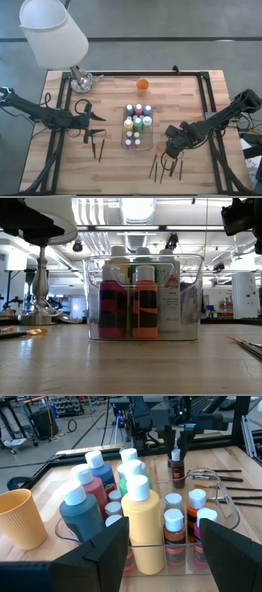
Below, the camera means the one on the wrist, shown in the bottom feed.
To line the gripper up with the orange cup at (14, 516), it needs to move 24.3 cm left.
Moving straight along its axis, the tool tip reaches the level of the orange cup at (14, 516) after 18.1 cm.
